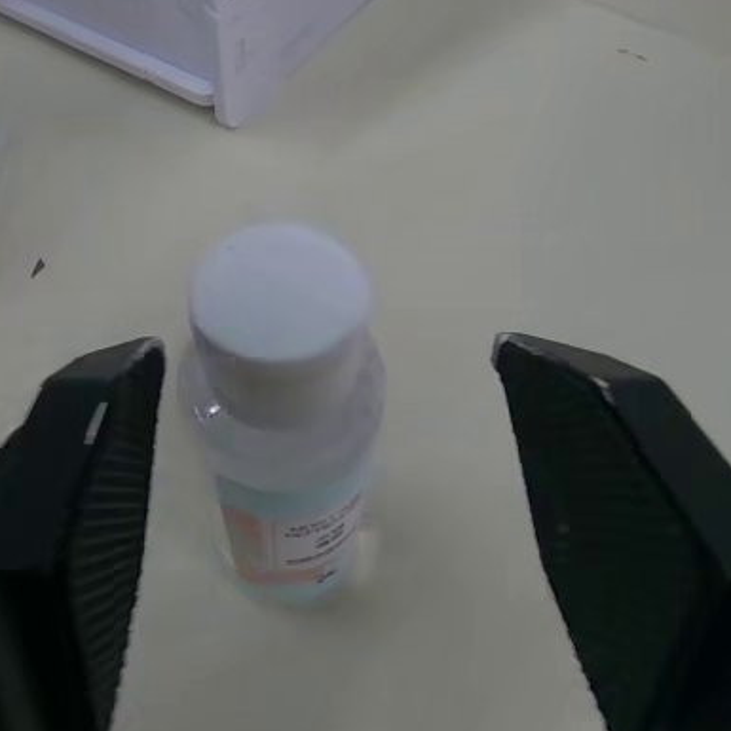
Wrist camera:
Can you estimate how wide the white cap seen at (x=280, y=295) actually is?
approximately 0.8 in
